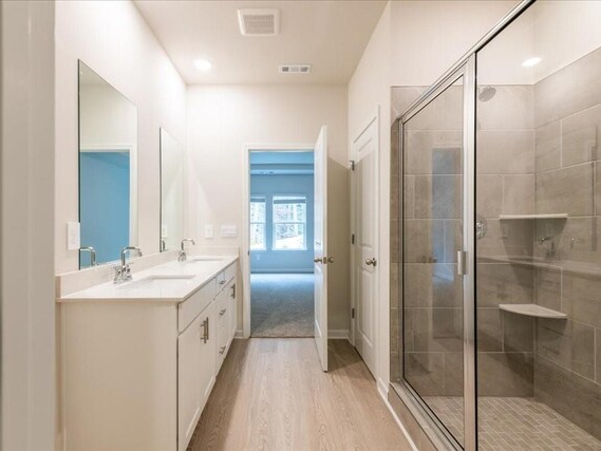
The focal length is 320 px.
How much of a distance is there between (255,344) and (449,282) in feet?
6.83

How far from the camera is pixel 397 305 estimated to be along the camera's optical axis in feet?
7.11

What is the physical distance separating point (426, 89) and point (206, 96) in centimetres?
239

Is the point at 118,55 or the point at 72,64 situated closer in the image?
the point at 72,64

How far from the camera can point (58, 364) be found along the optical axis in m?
1.43

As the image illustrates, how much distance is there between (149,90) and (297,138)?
1543 millimetres

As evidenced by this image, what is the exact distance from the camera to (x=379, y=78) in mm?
2411

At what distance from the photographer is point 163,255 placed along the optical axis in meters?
2.78

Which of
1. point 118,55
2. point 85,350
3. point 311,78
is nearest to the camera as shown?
point 85,350

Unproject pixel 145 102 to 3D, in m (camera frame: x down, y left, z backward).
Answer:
(-0.95, 1.21, -2.48)

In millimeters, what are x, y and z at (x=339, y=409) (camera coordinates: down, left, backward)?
(1237, -264, -2139)

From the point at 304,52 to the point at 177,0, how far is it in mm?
1113

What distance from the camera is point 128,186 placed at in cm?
216

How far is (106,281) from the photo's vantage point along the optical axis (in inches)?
73.7

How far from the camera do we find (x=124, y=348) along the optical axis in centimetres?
146

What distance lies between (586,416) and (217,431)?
2.10 meters

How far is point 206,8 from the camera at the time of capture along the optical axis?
234 cm

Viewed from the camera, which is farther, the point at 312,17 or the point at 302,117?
the point at 302,117

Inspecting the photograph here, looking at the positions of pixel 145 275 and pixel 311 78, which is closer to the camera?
pixel 145 275

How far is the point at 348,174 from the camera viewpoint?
11.6ft

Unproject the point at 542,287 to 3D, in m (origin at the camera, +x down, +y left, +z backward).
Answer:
(0.40, -1.55, -2.03)

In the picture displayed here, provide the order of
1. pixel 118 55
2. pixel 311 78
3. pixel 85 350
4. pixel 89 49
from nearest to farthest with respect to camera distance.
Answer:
pixel 85 350 < pixel 89 49 < pixel 118 55 < pixel 311 78

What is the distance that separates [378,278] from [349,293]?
1.14 m
